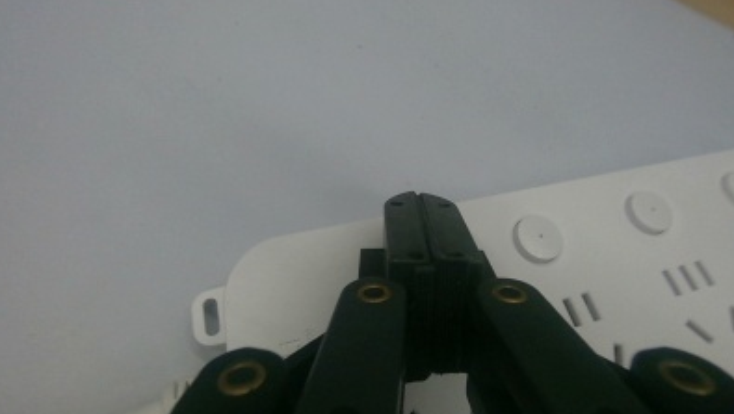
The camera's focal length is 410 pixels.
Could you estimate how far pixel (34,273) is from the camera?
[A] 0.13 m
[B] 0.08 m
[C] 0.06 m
[A]
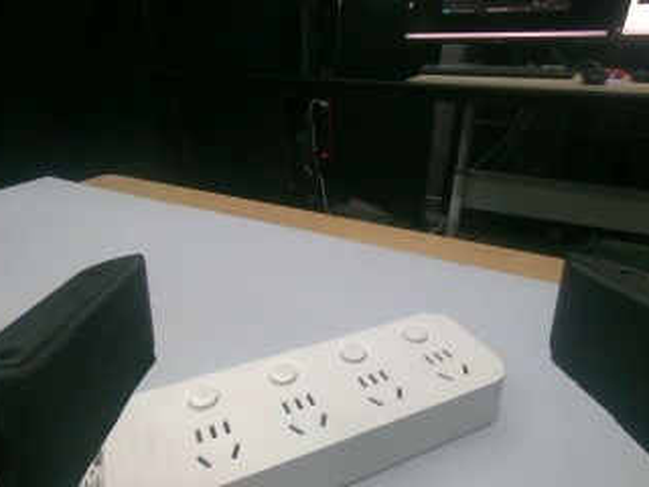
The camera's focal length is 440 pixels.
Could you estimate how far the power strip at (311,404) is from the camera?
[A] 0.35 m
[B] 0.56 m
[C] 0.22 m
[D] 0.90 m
[C]
